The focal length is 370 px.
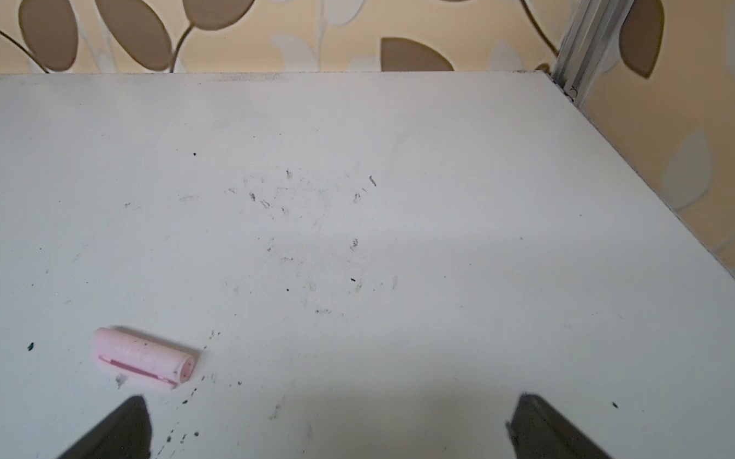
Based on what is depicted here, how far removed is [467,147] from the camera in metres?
0.346

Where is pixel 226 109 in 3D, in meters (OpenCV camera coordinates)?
(-0.150, -0.120, 0.369)

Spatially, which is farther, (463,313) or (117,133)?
(117,133)

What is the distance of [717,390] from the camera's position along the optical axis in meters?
0.211

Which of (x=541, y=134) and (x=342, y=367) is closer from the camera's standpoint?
(x=342, y=367)

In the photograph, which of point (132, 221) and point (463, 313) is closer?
point (463, 313)

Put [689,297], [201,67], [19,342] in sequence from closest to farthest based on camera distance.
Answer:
[19,342] → [689,297] → [201,67]

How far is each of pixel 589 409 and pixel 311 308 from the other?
14.9 centimetres

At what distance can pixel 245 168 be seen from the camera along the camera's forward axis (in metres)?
0.306

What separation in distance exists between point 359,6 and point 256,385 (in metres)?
0.400

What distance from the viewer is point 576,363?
213 mm

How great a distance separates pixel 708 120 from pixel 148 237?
1.546 feet

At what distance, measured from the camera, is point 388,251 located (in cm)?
25.6

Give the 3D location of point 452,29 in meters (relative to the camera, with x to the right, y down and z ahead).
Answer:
(0.102, -0.231, 0.449)

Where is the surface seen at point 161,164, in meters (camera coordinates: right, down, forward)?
(-0.180, -0.053, 0.302)

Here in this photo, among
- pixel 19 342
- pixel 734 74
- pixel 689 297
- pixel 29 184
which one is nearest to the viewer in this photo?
pixel 19 342

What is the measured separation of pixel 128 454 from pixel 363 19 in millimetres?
453

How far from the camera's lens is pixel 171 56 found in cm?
43.6

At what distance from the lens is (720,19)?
0.333m

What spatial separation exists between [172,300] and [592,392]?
0.237m

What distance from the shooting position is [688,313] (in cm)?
24.1

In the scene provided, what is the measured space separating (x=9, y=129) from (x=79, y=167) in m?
0.116

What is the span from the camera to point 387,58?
0.466m
